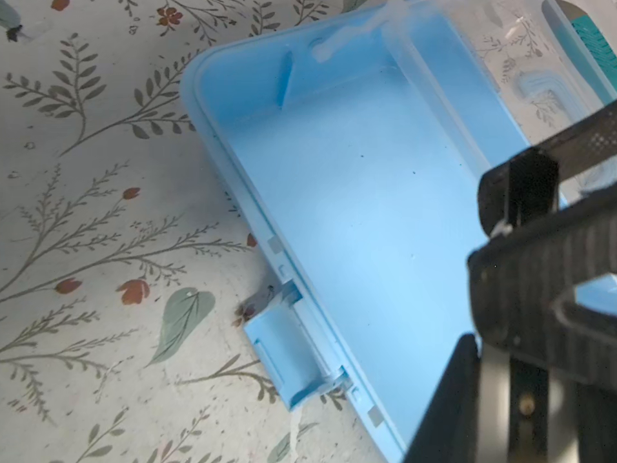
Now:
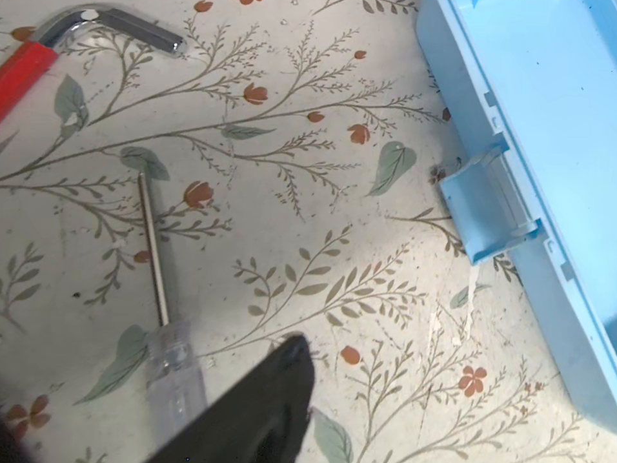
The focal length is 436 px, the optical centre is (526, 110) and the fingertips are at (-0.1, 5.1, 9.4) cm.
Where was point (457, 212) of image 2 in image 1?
[266, 355]
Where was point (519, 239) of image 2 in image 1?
[329, 383]
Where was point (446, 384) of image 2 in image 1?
out of view
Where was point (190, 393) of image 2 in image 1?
out of view
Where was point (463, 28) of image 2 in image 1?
[236, 168]
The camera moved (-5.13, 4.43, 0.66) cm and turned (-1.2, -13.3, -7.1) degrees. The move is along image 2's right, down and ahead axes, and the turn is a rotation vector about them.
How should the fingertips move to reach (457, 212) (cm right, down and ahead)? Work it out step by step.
Same point in image 1: (266, 355)
Lens distortion: small
Without the rotation = (266, 355) rotated by (1.2, 13.3, 7.1) degrees = (367, 294)
Shift in x = 367 − 457 = -90 px
Pixels from centre = 367 − 526 = -159 px
Depth = (focal length × move right − pixels from centre × move ahead) ÷ shift = (436 × (-5.13) − (-159) × 0.66) ÷ (-90) = (-2236.68 − (-104.94)) ÷ (-90) = -2131.74 ÷ (-90) = 23.7 cm
Right of the camera ≈ -3.8 cm
Down from the camera ≈ 5.2 cm
Offset = (right, down, depth) − fingertips = (-3.8, 5.2, 23.7) − (-0.1, 5.1, 9.4) = (-3.7, 0.1, 14.3) cm
Between the fingers? no
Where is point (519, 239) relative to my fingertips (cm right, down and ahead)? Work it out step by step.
Same point in image 1: (329, 383)
Lens distortion: small
Without the rotation = (329, 383) rotated by (1.2, 13.3, 7.1) degrees = (415, 332)
Shift in x = 415 − 519 = -104 px
Pixels from centre = 415 − 526 = -111 px
Depth = (focal length × move right − pixels from centre × move ahead) ÷ shift = (436 × (-5.13) − (-111) × 0.66) ÷ (-104) = (-2236.68 − (-73.26)) ÷ (-104) = -2163.42 ÷ (-104) = 20.8 cm
Right of the camera ≈ -0.4 cm
Down from the camera ≈ 5.8 cm
Offset = (right, down, depth) − fingertips = (-0.4, 5.8, 20.8) − (-0.1, 5.1, 9.4) = (-0.3, 0.7, 11.4) cm
Between the fingers? no
